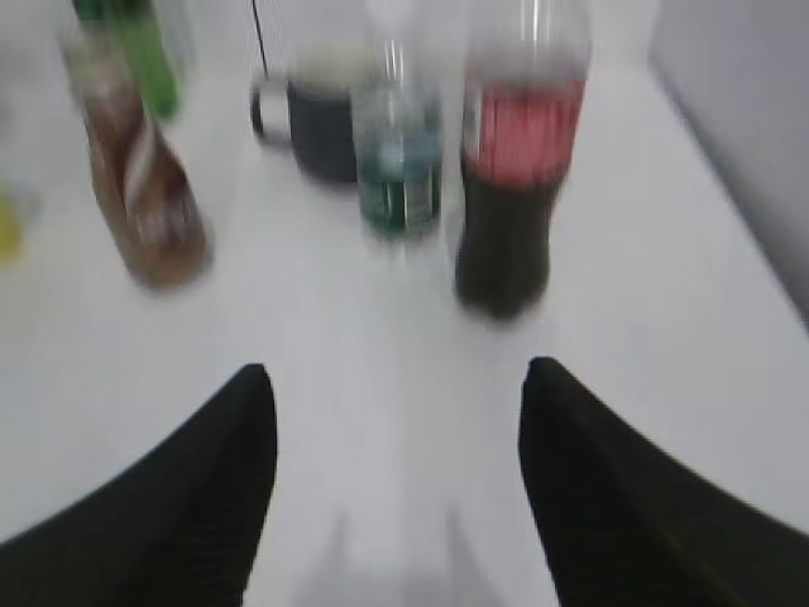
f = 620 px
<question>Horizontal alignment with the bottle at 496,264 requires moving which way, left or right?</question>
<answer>It's right for the bottle at 496,264.</answer>
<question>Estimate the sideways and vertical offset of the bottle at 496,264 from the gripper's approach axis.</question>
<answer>The gripper should go 75mm to the right and 104mm down.</answer>
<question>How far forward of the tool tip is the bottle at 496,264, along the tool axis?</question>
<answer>Close to 315mm.</answer>
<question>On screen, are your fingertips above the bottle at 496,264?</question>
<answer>No.</answer>
